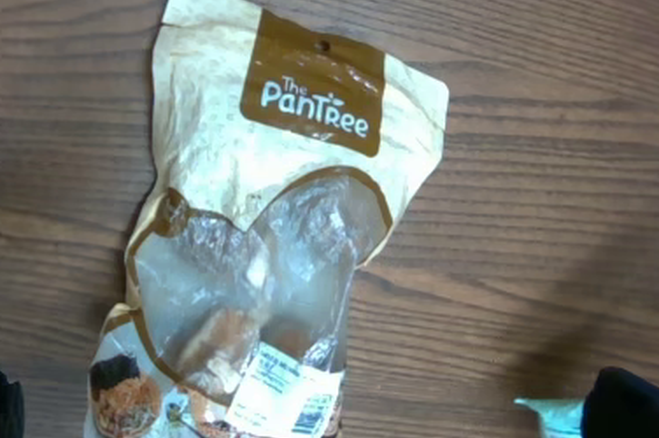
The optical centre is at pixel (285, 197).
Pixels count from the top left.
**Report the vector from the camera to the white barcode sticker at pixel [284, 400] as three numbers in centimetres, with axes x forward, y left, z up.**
(26.6, 0.0, -9.5)

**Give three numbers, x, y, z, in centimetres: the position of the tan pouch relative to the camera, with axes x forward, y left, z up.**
(26.2, -0.8, 3.6)

